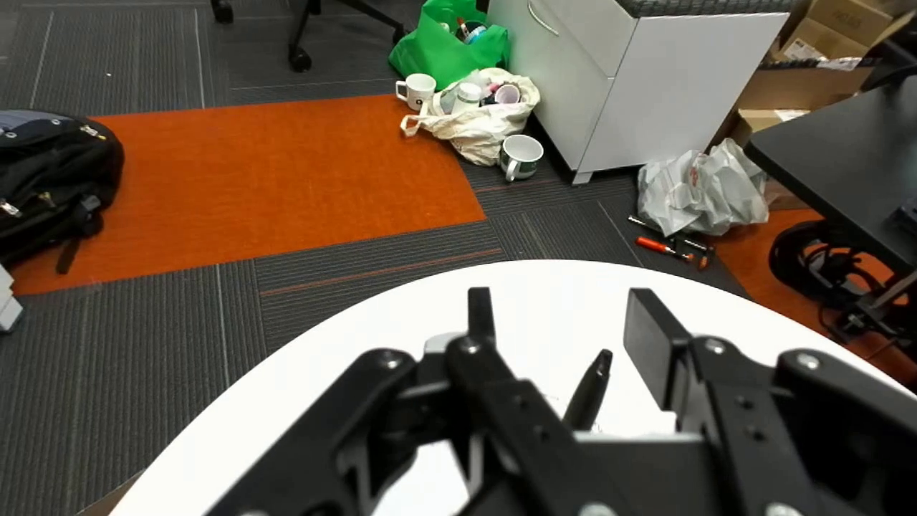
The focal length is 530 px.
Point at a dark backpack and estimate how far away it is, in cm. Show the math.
Pixel: (61, 151)
Endpoints: (61, 115), (61, 273)
Span in pixels = 273 - 115 = 158 px
Actual span ≈ 35.9 cm
Distance = focal length * actual span / span in pixels = 530 * 35.9 / 158 = 120.4 cm
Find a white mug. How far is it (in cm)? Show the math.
Pixel: (418, 87)
Endpoints: (405, 101), (426, 74)
Span in pixels = sqrt((426 - 405)^2 + (101 - 74)^2) = 34 px
Actual span ≈ 10.4 cm
Distance = focal length * actual span / span in pixels = 530 * 10.4 / 34 = 162.1 cm
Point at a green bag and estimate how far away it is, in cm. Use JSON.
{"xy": [431, 52], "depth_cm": 158.2}
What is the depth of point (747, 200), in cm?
136.1
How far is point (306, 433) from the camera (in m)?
0.09
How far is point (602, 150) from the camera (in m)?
1.44
